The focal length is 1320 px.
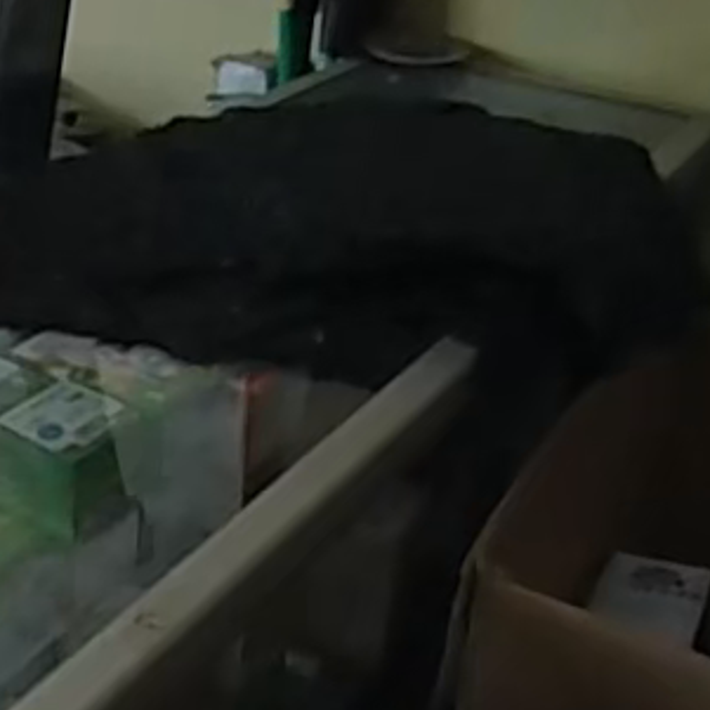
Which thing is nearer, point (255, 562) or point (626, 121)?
point (255, 562)

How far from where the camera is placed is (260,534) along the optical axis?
65.3 centimetres

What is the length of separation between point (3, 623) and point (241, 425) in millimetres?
196

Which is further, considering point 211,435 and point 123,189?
point 123,189

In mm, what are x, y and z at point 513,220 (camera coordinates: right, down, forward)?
(110, -94, 933)

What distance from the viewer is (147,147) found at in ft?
3.90

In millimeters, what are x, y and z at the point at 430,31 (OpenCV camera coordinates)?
(90, -391, 1618)

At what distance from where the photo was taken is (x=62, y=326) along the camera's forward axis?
86.3 cm

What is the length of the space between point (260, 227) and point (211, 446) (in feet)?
0.69

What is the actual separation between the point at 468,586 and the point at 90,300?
1.062 feet

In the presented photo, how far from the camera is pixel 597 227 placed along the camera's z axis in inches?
37.62

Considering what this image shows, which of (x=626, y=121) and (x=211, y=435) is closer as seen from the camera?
(x=211, y=435)

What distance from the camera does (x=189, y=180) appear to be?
108.3 centimetres

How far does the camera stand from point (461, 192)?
960 mm

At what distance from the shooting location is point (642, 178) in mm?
1022

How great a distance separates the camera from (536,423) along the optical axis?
37.10 inches

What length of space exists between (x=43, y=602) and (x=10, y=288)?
0.24m

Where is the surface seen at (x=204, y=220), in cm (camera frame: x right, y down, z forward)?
(-11.4, -10.1, 99.7)

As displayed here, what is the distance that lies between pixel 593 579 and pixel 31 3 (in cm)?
70.1

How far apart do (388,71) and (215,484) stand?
2.787 ft

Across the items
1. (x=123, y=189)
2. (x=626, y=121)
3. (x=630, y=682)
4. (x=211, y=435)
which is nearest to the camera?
(x=630, y=682)

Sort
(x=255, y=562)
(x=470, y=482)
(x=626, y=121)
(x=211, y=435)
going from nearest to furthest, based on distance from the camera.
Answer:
(x=255, y=562) < (x=211, y=435) < (x=470, y=482) < (x=626, y=121)

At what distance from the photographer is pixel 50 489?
0.75 m
